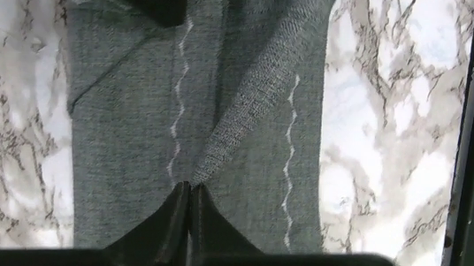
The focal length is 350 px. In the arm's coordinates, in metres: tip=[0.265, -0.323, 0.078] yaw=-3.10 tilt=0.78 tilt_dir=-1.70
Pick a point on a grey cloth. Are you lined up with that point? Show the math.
Grey cloth: at (210, 101)
Going straight down, the gripper lands at: (182, 173)
Gap right in the image ≈ 0.015 m
Gap up in the image ≈ 0.039 m
Image right, in the arm's axes = (cos(yaw), sin(yaw)) = (cos(-3.10), sin(-3.10)) = (-0.999, -0.042)
Image up, in the arm's axes = (-sin(yaw), cos(yaw)) = (0.042, -0.999)
Move = gap right × image right + gap up × image up = 0.015 × (-0.999, -0.042) + 0.039 × (0.042, -0.999) = (-0.013, -0.040) m
Goal = tip + move = (0.265, -0.323) + (-0.013, -0.040) = (0.252, -0.363) m
Distance to move = √((-0.013)² + (-0.040)²) = 0.042 m
Lined up (within 0.02 m)? 0.042 ≥ 0.02, so no
